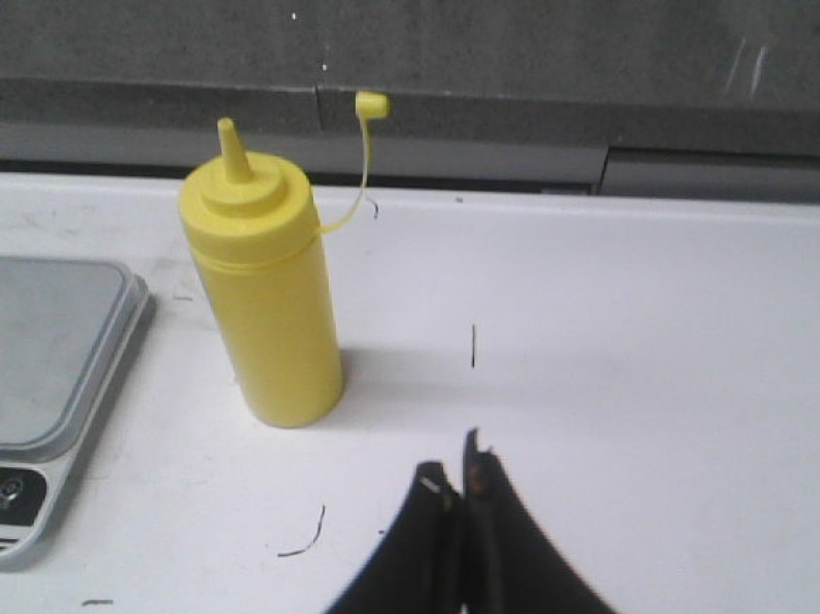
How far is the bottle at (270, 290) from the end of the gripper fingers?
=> 23.7 cm
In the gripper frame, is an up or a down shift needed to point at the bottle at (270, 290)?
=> down
